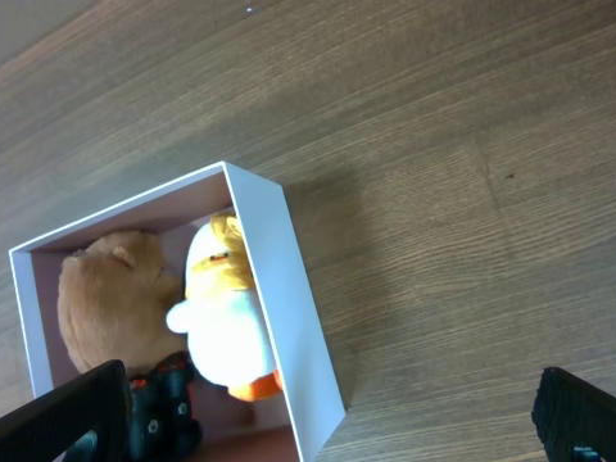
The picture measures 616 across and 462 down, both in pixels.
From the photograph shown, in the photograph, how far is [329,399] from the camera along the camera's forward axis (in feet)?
0.983

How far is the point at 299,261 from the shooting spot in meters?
0.332

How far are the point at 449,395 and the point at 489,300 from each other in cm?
7.5

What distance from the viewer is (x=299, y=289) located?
31.4 cm

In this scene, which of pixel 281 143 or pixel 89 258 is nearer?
pixel 89 258

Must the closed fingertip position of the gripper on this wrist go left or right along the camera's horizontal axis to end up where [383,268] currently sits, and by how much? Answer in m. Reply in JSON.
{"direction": "right", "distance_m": 0.051}

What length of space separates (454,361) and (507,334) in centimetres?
4.2

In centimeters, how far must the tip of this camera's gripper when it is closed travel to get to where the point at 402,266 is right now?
22.8

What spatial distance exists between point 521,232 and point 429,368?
4.71 inches

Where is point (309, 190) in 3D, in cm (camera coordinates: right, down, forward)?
(0.2, -3.3, 34.3)

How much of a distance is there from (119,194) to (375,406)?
0.299m

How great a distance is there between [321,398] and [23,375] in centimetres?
32.3

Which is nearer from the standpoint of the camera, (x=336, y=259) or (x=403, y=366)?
(x=403, y=366)

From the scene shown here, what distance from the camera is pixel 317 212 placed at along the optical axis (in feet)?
1.115

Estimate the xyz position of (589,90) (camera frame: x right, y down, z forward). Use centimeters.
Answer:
(20.0, -10.0, 27.8)

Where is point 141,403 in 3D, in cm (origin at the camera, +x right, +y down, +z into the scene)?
(-11.4, 12.0, 29.7)

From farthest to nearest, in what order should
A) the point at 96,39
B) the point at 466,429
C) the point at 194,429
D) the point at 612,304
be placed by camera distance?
the point at 96,39
the point at 194,429
the point at 466,429
the point at 612,304

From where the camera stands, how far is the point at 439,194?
308 millimetres

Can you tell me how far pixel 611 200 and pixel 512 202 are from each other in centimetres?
6.4

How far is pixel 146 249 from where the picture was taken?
328mm

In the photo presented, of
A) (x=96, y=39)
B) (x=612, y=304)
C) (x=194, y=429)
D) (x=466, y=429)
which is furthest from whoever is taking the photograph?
(x=96, y=39)

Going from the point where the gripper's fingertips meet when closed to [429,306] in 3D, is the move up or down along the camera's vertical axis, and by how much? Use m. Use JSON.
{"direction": "down", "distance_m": 0.021}

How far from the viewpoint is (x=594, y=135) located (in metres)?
0.274

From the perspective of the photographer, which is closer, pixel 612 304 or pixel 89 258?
pixel 612 304

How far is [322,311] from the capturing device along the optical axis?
1.089ft

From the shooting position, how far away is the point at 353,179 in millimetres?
332

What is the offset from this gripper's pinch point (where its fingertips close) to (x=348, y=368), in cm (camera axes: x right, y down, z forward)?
(2.5, 7.3, 22.7)
